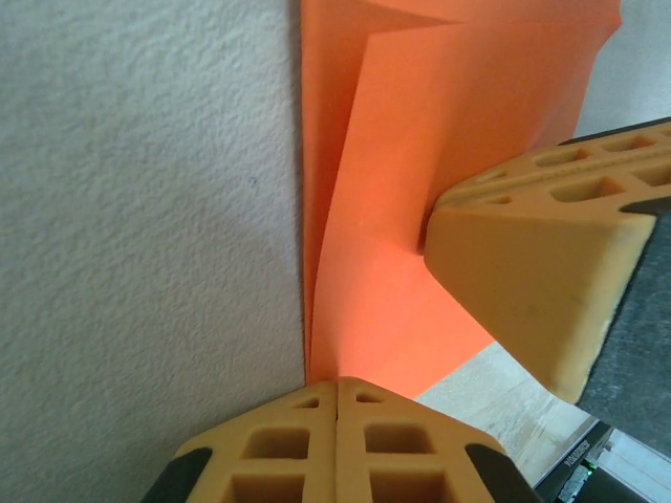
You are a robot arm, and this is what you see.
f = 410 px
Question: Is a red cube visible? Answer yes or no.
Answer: no

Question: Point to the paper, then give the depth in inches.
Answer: 419,157, 3 in

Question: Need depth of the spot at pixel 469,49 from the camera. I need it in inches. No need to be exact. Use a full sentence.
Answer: From where the picture was taken, the spot at pixel 469,49 is about 3 in away.

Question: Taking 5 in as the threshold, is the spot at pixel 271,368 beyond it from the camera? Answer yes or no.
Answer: no

